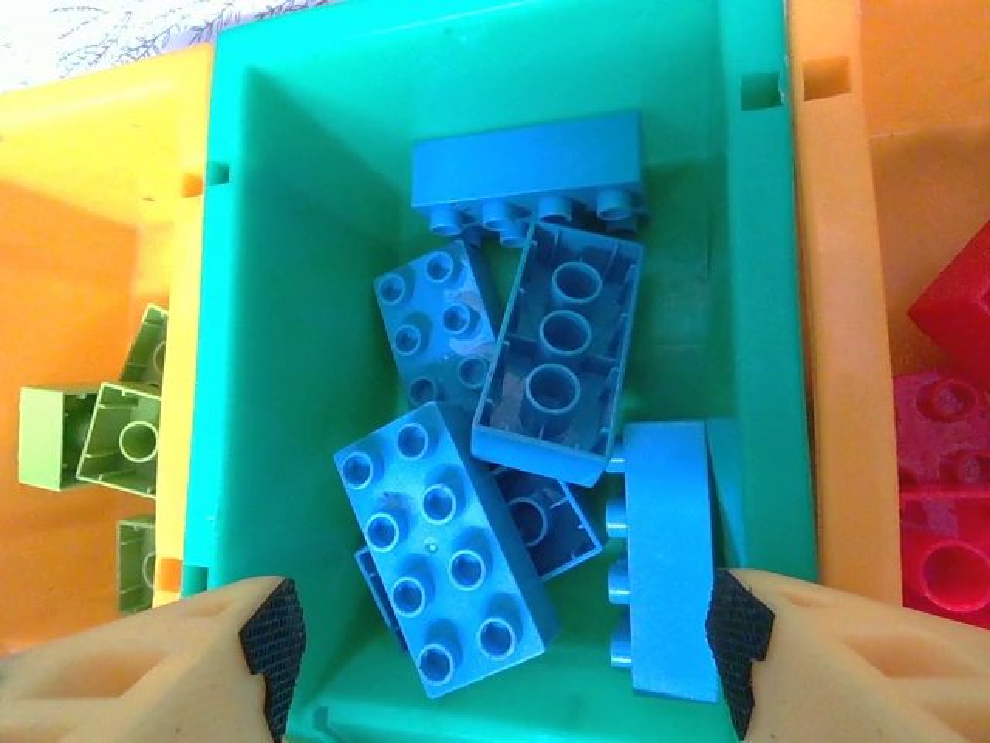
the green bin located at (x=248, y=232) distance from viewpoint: 0.133 metres.
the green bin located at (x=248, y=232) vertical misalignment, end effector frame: Up by 0.043 metres.
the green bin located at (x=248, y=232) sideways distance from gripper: Left by 0.056 metres.
